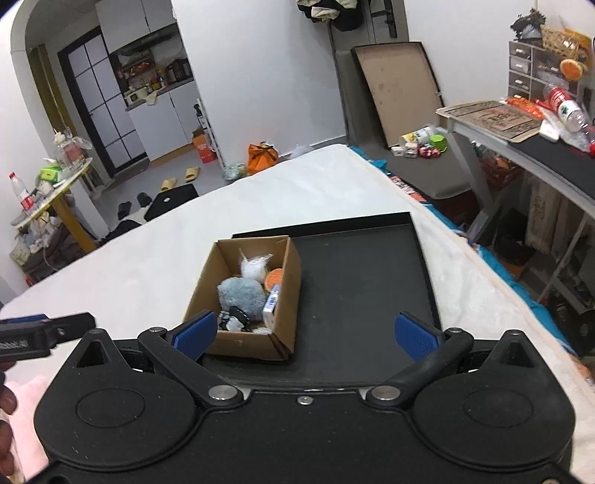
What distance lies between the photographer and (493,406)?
0.141ft

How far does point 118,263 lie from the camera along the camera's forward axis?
67.6cm

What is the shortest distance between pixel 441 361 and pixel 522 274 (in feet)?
2.87

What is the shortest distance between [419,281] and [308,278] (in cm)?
19.6

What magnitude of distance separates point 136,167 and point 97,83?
3.733 feet

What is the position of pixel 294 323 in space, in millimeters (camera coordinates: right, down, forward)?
(-15, 118, 405)

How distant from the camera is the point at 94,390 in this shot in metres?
0.04

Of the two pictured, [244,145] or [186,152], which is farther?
[186,152]

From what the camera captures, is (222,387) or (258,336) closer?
(222,387)

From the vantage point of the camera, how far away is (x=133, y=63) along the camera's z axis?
199.6cm

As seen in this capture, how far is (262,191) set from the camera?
767mm

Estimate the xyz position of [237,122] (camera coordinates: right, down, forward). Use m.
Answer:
(-0.400, -0.722, 1.500)

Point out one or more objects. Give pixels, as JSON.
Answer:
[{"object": "desk", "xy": [557, 162]}]

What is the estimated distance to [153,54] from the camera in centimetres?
204.6

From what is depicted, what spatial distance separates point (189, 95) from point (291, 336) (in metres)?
2.57

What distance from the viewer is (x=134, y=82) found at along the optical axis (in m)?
2.12

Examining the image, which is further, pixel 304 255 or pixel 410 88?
pixel 410 88

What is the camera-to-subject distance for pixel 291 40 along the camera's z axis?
1.29 metres
